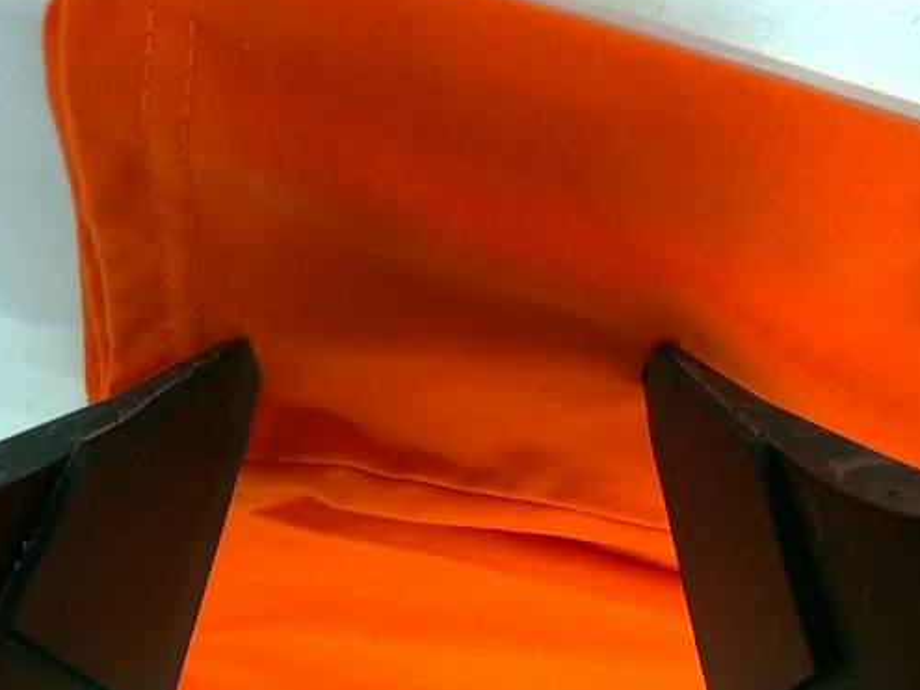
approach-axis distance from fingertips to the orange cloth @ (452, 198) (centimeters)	0.8
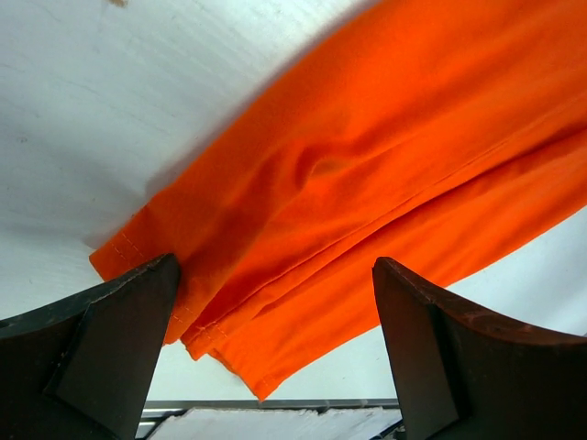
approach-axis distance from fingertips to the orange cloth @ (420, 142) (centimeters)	5.1
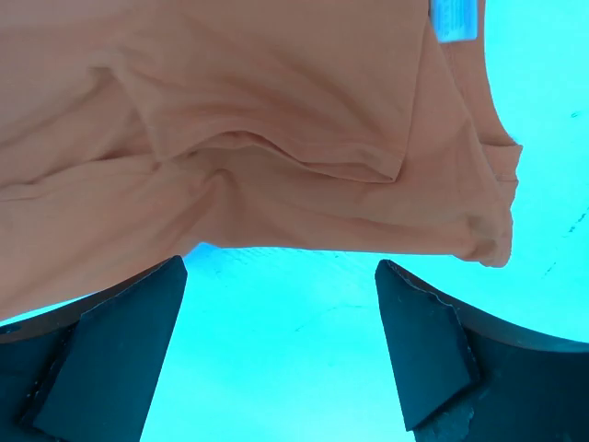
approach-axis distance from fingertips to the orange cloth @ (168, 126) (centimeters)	9.0
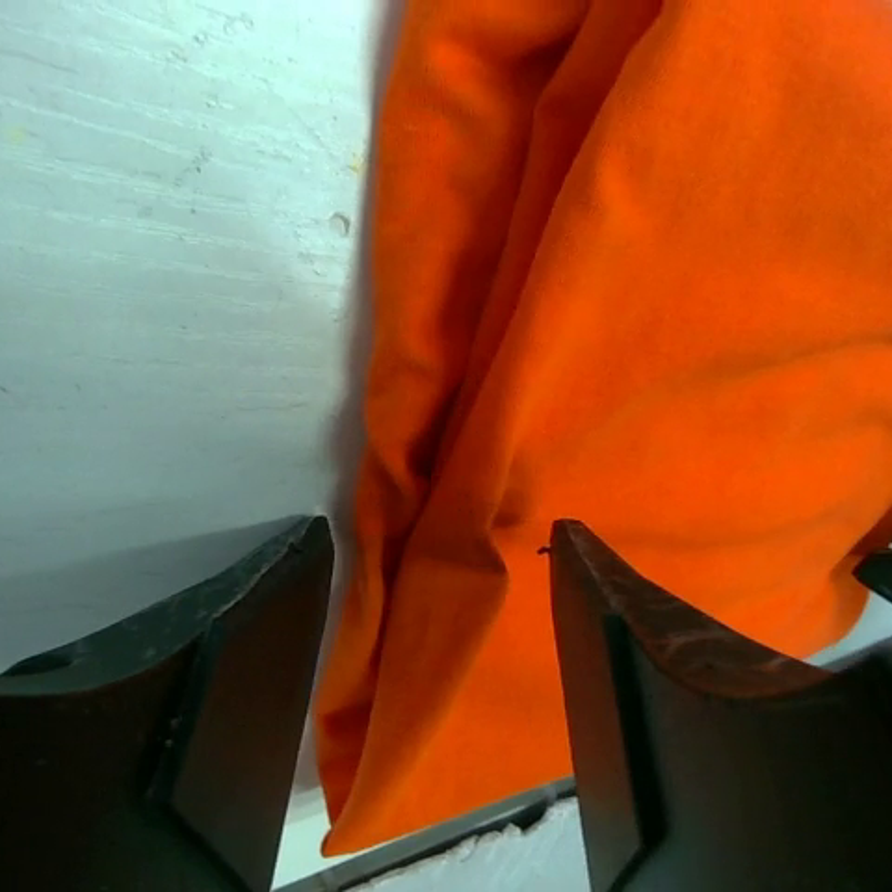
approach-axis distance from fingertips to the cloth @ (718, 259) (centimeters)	3.0
